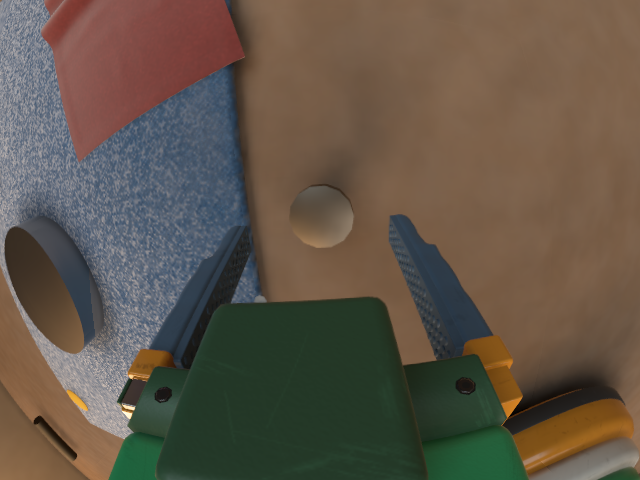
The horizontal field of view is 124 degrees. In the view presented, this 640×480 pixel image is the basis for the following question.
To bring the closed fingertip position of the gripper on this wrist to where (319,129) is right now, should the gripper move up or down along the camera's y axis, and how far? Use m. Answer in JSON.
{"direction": "up", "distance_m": 0.083}

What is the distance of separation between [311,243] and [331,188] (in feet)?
0.135

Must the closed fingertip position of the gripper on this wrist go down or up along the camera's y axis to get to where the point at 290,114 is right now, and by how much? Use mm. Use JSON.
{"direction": "up", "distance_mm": 95}

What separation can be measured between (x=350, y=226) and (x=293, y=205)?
41 mm

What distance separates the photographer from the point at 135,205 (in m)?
0.249

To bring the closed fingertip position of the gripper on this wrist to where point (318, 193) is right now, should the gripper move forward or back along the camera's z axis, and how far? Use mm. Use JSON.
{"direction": "forward", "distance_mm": 22}

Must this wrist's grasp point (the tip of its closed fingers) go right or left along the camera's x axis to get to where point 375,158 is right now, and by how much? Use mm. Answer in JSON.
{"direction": "right", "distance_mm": 45}

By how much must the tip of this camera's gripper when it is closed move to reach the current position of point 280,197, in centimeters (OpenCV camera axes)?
(-3.2, -3.2, 7.6)

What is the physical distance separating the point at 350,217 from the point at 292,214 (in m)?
0.039

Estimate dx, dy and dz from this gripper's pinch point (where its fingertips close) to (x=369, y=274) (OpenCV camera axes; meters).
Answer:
(0.045, 0.035, 0.093)

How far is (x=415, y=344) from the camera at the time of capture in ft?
0.936

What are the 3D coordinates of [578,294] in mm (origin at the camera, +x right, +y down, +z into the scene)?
(296, 62, 242)

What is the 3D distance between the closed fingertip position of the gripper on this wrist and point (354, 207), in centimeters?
8.1

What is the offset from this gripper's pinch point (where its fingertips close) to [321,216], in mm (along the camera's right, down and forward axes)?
(2, -11, 24)

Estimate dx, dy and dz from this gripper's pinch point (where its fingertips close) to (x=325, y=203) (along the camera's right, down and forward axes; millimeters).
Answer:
(4, -20, 22)

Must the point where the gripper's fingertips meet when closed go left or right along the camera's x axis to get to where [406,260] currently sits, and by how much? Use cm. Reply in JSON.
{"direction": "right", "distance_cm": 4.0}

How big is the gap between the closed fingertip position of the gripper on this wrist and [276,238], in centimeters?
9.8

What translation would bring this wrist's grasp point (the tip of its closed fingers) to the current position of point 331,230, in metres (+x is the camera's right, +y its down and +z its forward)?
(0.009, -0.002, 0.029)

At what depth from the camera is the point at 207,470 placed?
0.077ft

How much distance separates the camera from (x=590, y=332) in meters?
0.258
